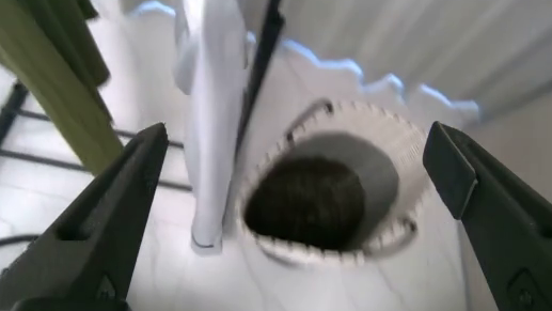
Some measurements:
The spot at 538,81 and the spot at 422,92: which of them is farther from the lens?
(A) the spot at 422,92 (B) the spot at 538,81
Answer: A
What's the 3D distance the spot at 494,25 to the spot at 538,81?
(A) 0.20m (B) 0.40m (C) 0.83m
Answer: B
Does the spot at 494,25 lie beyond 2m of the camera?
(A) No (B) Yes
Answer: A
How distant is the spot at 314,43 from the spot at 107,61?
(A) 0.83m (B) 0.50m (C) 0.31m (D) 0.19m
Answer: A
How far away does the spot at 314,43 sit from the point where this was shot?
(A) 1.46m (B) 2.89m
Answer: A
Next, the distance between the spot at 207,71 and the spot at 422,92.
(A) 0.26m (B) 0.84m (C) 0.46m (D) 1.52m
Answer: D
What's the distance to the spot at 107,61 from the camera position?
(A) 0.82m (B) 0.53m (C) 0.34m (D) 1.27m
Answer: D
